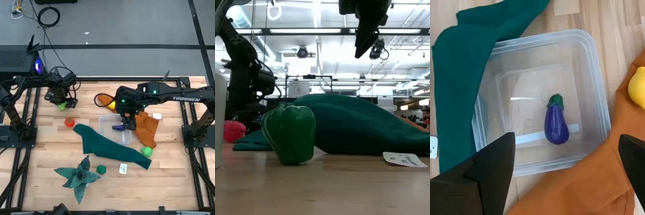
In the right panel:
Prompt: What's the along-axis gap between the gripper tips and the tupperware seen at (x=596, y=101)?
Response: Moving straight along its axis, the tool tip reaches the level of the tupperware seen at (x=596, y=101) after 0.144 metres.

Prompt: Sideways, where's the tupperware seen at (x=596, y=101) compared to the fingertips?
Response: Measured left/right from the fingertips, the tupperware seen at (x=596, y=101) sits 0.054 metres right.

